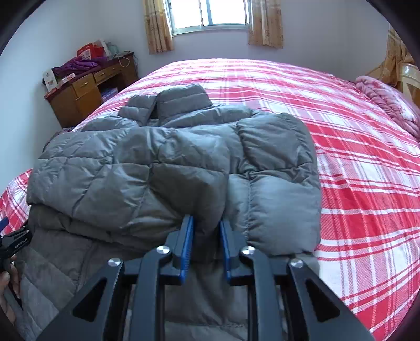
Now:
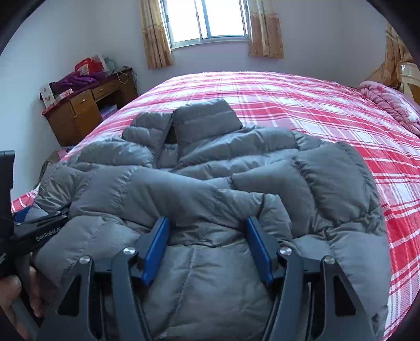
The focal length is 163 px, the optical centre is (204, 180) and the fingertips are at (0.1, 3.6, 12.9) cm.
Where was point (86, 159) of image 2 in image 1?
[87, 129]
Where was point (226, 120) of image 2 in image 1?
[197, 100]
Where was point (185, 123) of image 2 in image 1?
[165, 102]
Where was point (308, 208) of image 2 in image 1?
[237, 155]
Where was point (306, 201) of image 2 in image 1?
[236, 150]
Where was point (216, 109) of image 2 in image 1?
[191, 92]
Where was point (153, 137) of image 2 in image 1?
[141, 114]
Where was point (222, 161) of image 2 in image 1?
[185, 128]
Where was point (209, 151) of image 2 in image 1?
[178, 122]
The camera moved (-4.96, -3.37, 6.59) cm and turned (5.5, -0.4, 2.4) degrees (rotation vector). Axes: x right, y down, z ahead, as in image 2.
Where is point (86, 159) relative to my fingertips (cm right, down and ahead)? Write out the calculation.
Match in image 1: (87, 129)
Lens distortion: too large to triangulate
Estimated depth ≈ 19.5 cm
Right of the camera ≈ -17.5 cm
Down from the camera ≈ -3.0 cm
Offset = (right, down, depth) − fingertips = (-17.5, -3.0, 19.5) − (0.1, 3.6, 12.9) = (-17.6, -6.6, 6.6) cm
Between the fingers? no
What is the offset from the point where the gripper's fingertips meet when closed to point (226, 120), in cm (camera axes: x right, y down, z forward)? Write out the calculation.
Match in image 1: (197, 100)
Lens distortion: too large to triangulate
Estimated depth ≈ 22.9 cm
Right of the camera ≈ 3.3 cm
Down from the camera ≈ -8.8 cm
Offset = (right, down, depth) − fingertips = (3.3, -8.8, 22.9) − (0.1, 3.6, 12.9) = (3.2, -12.4, 10.0) cm
Between the fingers? no
